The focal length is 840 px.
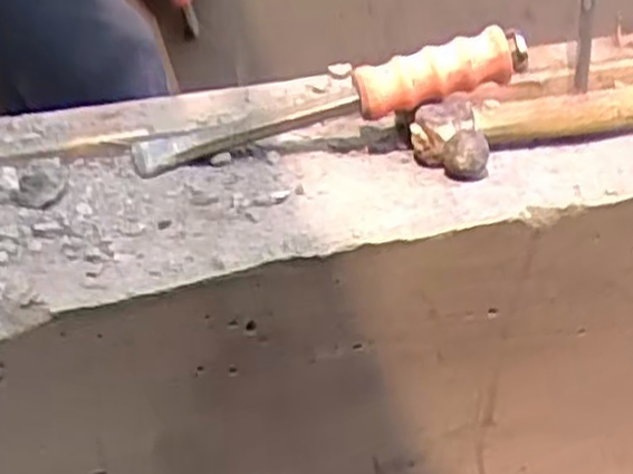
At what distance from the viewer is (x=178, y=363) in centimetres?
41.0

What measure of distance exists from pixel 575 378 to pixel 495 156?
0.144 m

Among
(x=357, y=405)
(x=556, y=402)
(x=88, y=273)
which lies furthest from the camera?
(x=556, y=402)

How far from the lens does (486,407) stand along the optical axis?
1.622 feet

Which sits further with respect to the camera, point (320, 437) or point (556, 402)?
point (556, 402)

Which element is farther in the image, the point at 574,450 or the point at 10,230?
the point at 574,450

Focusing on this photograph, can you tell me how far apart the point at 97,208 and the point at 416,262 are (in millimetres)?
172

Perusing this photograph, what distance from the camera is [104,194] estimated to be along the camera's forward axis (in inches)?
18.20

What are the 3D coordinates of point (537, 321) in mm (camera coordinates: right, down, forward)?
(125, 48, 473)

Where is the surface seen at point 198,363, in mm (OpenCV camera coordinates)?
(-58, 62, 414)

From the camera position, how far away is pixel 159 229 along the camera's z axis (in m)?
0.432

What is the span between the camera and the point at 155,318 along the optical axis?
15.44 inches

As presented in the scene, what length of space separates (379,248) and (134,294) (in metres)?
0.118

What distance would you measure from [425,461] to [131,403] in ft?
0.610

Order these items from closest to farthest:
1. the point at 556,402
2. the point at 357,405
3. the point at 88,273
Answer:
the point at 88,273, the point at 357,405, the point at 556,402

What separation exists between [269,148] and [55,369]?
0.615 feet

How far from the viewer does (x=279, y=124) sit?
483 millimetres

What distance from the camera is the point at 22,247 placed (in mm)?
420

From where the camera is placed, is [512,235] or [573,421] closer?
[512,235]

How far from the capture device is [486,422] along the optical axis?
0.501m

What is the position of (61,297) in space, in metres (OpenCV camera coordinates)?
(-0.115, 0.027, 0.384)

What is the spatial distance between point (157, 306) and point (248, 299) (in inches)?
1.69

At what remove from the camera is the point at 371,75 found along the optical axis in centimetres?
48.2
